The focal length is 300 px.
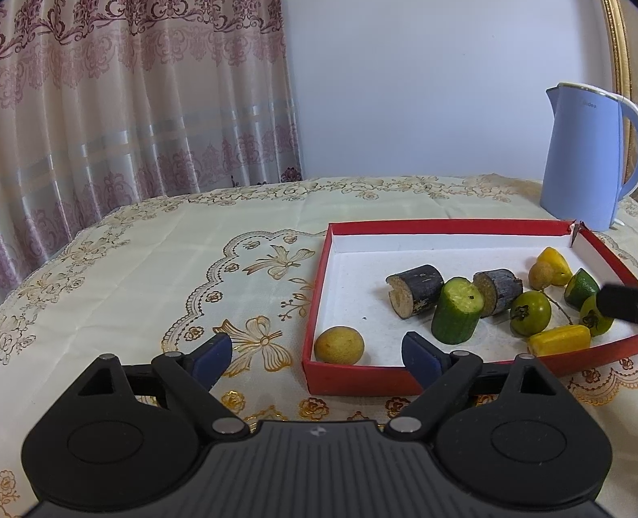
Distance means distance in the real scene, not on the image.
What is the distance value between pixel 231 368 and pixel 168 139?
870 mm

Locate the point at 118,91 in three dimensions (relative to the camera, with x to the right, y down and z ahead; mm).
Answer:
(-546, -460, 594)

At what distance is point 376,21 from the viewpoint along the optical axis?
885 millimetres

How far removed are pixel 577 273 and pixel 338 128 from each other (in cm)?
114.0

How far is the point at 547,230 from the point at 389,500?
374mm

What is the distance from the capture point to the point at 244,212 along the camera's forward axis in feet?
1.531

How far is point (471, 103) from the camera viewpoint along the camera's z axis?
3.002ft

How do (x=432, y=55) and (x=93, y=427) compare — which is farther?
(x=432, y=55)

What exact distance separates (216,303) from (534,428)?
26.9 centimetres

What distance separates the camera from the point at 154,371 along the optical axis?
0.083 metres

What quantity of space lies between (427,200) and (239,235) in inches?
11.50

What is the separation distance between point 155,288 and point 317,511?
32.3cm

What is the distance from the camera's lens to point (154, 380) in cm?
8.3

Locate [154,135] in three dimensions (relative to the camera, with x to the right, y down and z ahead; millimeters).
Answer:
(-511, -386, 783)

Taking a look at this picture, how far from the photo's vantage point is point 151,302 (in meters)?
0.280

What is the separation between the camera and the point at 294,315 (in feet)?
0.819

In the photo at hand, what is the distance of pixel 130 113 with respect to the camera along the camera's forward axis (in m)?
0.669

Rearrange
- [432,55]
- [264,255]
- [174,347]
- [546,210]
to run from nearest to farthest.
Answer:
[174,347], [264,255], [546,210], [432,55]

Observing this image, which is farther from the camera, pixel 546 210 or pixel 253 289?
pixel 546 210

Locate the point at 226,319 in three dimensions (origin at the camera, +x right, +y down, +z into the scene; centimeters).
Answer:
(-8.0, 5.2, 25.0)

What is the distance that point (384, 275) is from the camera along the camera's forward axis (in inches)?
11.16

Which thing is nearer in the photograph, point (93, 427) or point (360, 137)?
point (93, 427)

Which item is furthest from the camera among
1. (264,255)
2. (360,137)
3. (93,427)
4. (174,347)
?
(360,137)
